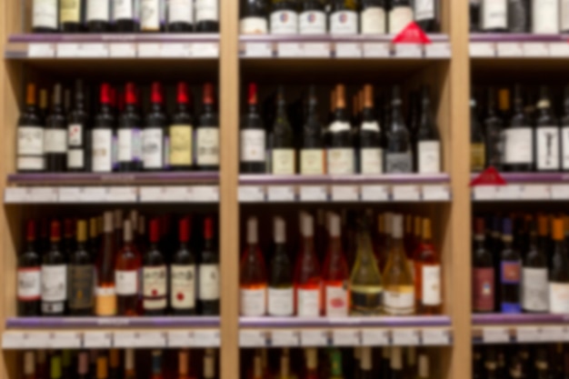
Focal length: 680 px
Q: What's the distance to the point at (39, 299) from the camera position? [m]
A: 2.14
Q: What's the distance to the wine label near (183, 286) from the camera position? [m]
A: 2.12
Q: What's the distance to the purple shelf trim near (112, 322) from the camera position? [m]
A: 2.08
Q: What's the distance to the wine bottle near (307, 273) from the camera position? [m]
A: 2.30
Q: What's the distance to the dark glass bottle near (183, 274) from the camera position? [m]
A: 2.12
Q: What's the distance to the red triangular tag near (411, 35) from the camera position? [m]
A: 2.10
